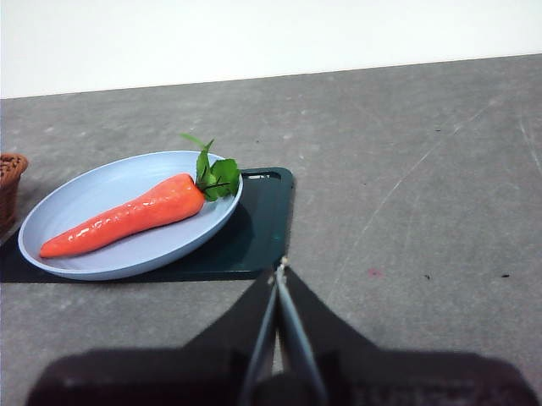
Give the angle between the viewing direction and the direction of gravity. 56 deg
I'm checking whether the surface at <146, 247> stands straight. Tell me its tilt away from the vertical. 89 deg
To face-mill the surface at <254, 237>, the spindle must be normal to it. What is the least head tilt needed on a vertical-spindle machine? 1 deg
